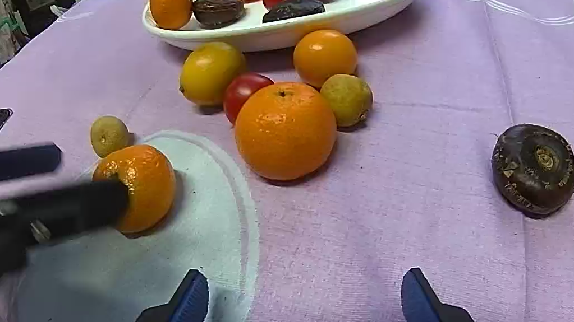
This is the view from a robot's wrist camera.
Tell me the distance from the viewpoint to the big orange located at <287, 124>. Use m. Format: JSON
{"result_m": 0.140}
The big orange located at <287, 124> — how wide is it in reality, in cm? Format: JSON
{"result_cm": 4.4}
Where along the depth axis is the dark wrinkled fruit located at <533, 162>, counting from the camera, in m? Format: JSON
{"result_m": 0.126}
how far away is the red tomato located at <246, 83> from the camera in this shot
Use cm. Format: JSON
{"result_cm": 17.5}
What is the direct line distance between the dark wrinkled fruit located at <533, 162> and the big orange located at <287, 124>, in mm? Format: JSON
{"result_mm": 108}
